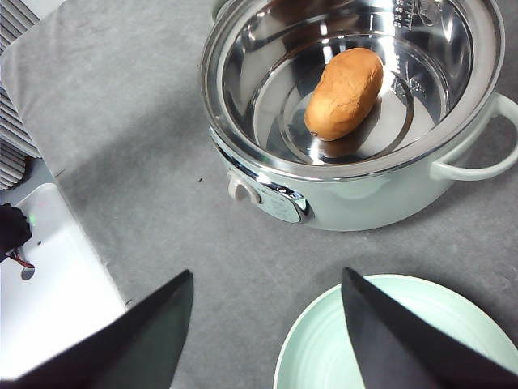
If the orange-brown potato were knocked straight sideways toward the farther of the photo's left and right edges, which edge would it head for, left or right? left
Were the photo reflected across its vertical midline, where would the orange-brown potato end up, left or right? left
